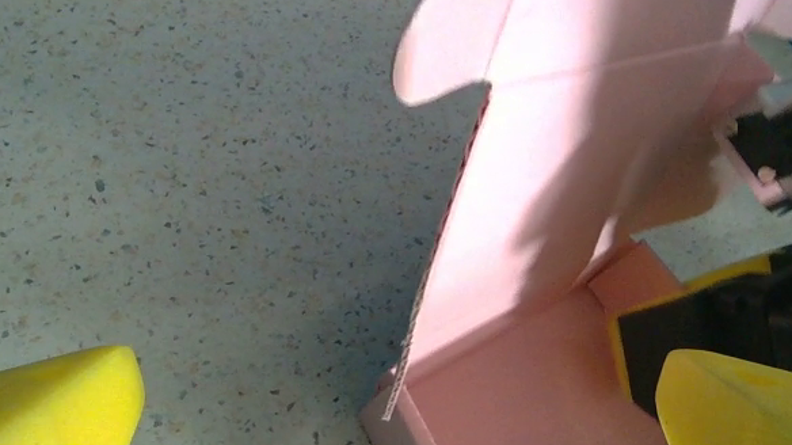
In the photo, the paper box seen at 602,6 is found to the right of the gripper.
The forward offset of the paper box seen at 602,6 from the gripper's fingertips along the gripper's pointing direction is 0.058 m.
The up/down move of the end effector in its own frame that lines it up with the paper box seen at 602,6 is 0.054 m up.
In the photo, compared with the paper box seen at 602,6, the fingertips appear lower.
